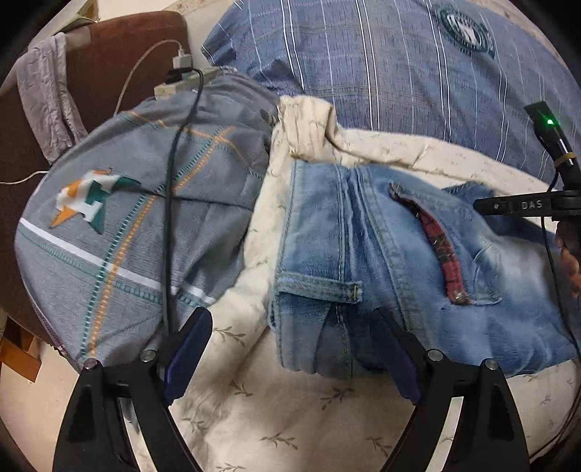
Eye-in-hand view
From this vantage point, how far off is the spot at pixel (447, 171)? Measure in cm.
27.0 centimetres
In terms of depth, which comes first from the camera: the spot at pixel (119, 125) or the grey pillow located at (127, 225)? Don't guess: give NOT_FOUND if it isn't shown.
The grey pillow located at (127, 225)
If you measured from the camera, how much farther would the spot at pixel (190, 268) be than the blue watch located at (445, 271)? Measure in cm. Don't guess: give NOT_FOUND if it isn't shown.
NOT_FOUND
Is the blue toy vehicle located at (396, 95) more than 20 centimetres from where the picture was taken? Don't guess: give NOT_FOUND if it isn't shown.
NOT_FOUND
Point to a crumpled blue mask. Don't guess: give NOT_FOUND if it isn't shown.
NOT_FOUND
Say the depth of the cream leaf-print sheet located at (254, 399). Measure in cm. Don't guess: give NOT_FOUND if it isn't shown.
12.9 centimetres
